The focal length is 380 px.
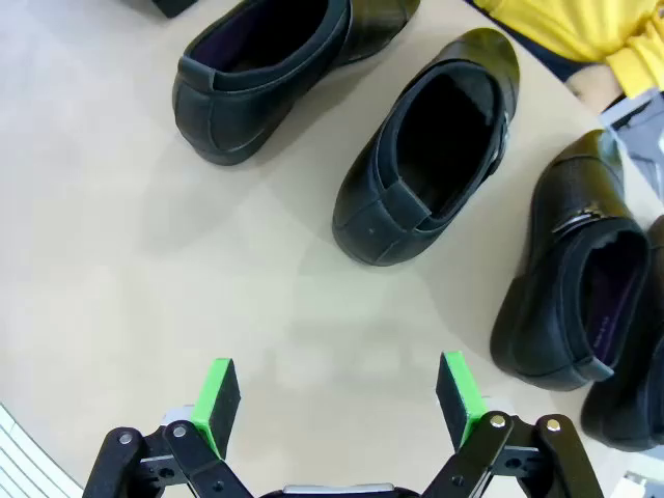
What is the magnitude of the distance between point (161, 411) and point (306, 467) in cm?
11.1

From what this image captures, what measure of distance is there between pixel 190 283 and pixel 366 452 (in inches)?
6.92

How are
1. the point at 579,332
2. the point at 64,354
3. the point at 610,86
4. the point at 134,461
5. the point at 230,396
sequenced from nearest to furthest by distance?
the point at 134,461 < the point at 230,396 < the point at 579,332 < the point at 64,354 < the point at 610,86

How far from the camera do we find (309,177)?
274 millimetres

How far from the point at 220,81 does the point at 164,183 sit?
109 mm

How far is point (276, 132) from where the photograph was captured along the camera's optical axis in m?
0.28

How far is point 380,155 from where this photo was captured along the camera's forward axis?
0.19 meters

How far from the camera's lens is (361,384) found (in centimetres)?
25.7

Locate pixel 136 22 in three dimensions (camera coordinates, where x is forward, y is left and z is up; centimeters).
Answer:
(27.3, 18.5, 22.1)

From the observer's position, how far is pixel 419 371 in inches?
10.41

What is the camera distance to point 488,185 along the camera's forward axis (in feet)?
0.98

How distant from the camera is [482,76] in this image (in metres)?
0.20

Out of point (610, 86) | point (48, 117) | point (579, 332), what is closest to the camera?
point (579, 332)

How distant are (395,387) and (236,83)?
0.23 m

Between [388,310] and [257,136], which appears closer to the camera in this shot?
[257,136]

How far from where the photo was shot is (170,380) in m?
0.24

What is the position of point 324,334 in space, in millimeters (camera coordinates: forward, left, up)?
(258, 6, -55)

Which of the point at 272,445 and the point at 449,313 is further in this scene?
the point at 449,313

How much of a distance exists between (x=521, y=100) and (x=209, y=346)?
35.7cm

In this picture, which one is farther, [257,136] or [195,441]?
[257,136]

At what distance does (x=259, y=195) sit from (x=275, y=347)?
0.354 ft

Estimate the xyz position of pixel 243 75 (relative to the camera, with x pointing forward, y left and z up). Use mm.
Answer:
(181, 47, 96)

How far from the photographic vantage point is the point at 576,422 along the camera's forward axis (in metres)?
0.28
